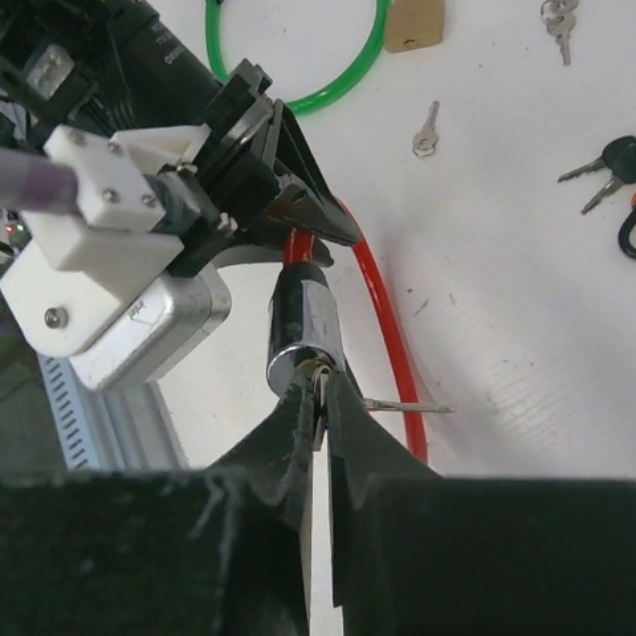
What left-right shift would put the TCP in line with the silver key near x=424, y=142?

right: 7.8 centimetres

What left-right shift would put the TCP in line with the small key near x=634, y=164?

right: 20.2 centimetres

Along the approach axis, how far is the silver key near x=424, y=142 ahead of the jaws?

about 28.9 centimetres

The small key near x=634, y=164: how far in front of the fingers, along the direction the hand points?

about 21.1 centimetres

